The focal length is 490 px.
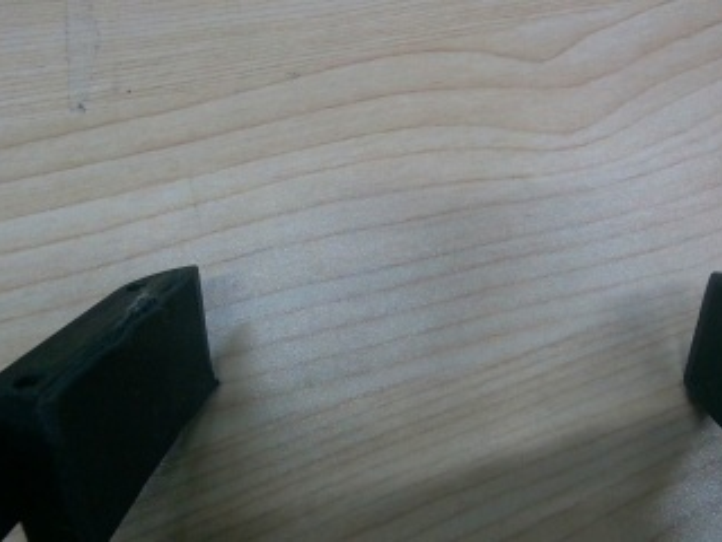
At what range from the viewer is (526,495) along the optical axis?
86 mm

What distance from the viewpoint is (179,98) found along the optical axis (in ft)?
0.431

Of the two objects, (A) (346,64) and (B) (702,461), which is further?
(A) (346,64)

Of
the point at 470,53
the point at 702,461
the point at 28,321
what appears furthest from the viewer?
the point at 470,53

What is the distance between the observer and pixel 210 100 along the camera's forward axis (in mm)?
130

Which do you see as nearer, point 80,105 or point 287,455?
point 287,455

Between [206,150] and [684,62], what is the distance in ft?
0.420

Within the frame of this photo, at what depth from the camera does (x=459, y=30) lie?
0.135 m

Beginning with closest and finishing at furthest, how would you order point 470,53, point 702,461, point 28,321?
point 702,461 < point 28,321 < point 470,53

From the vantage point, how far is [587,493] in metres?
0.085

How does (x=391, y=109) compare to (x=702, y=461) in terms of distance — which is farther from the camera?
(x=391, y=109)

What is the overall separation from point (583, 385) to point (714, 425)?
0.083 feet

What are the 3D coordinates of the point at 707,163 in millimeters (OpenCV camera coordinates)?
(84, -26, 111)

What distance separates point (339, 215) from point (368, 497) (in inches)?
2.34

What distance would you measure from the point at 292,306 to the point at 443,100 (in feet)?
0.215

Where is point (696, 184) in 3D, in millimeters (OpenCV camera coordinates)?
(80, -21, 109)

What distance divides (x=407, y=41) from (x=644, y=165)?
0.071 metres

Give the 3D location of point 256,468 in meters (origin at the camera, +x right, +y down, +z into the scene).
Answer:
(-0.019, 0.037, 0.093)

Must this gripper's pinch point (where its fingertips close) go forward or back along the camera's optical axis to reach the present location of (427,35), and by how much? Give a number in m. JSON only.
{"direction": "forward", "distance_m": 0.023}

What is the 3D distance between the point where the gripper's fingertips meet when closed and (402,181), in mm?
30

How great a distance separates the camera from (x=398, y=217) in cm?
11.2

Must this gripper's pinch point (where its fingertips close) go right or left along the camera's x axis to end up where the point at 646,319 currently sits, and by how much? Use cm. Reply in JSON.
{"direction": "right", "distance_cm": 4.0}

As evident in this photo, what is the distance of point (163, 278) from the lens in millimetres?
81

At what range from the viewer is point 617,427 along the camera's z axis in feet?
0.293

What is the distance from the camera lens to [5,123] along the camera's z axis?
13.2 centimetres

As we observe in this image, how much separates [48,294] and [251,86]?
2.71 inches

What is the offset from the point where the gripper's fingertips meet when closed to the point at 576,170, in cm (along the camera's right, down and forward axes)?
(3.2, -3.2, 0.1)
